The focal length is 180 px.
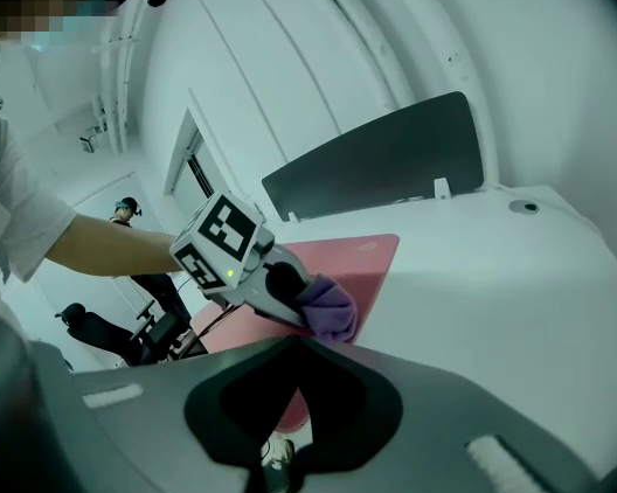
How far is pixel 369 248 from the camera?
1.219ft

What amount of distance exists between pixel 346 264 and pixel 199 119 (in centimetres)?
133.1

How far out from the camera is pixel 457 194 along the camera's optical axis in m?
0.395

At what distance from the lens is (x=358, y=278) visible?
11.92 inches

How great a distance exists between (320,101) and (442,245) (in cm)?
63.6

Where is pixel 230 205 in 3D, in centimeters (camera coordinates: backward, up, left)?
(-16.9, 4.3, 7.9)

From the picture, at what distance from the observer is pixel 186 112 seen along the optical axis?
95.5cm

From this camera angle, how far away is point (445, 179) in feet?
1.247

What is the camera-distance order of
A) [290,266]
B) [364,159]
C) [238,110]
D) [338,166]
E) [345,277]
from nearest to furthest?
[290,266]
[345,277]
[364,159]
[338,166]
[238,110]

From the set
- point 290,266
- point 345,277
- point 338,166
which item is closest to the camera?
point 290,266

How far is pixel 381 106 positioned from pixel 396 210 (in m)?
0.295

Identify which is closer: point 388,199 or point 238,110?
point 388,199

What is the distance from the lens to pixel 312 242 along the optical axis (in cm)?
53.9

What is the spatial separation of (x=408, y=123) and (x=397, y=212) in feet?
0.778

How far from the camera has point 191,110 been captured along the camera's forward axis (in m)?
0.903

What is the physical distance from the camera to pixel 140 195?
7.037 feet

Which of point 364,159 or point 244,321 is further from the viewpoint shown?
point 364,159

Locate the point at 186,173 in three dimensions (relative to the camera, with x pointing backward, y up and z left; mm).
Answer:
(-1800, 904, 1474)

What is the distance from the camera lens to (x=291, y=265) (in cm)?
24.2

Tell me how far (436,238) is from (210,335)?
0.504 metres

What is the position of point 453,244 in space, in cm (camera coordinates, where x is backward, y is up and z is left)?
(-26.1, 0.5, -25.4)

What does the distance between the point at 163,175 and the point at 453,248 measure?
3005 millimetres

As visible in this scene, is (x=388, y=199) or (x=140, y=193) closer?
(x=388, y=199)
